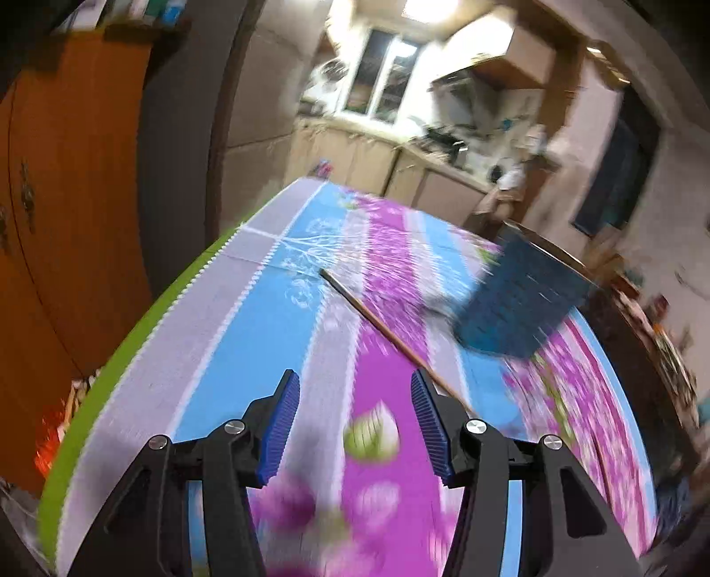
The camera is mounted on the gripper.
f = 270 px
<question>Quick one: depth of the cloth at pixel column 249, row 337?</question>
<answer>about 222 mm</answer>
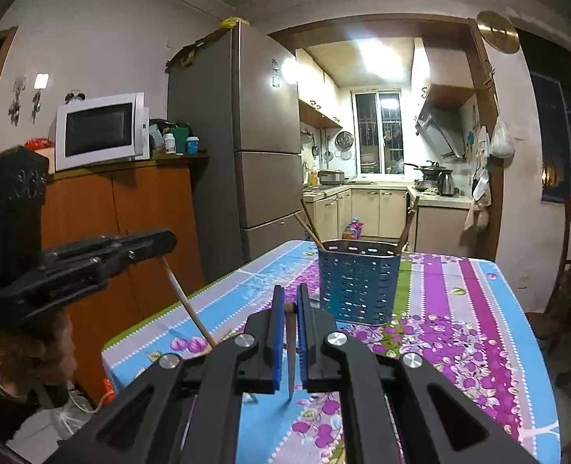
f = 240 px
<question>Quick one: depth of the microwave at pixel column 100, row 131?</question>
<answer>about 611 mm</answer>
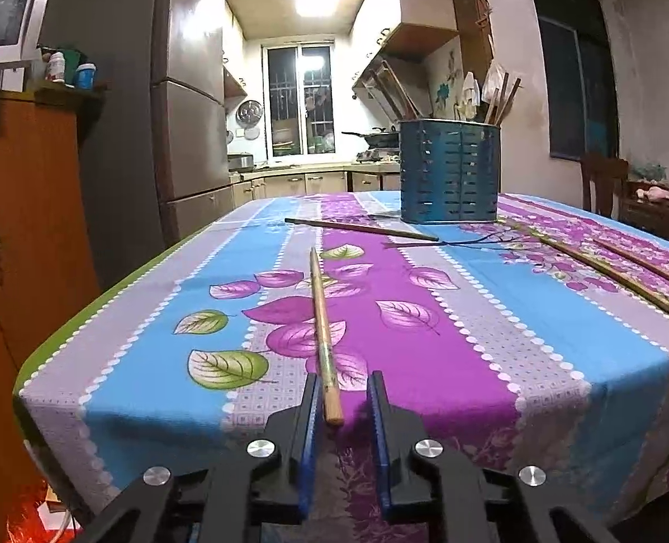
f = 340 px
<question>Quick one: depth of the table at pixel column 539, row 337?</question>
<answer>about 163 mm</answer>
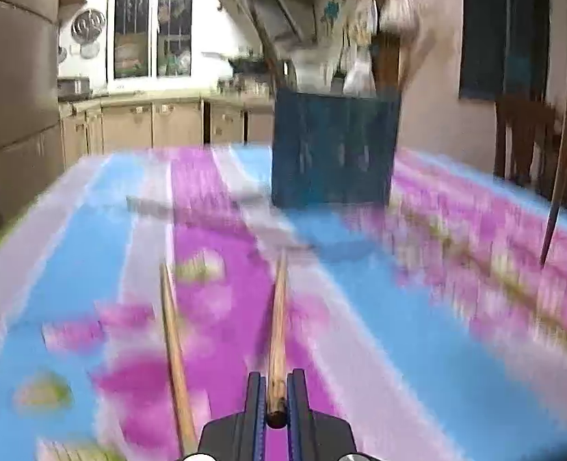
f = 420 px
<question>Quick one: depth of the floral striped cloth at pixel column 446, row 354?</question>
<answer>about 236 mm</answer>
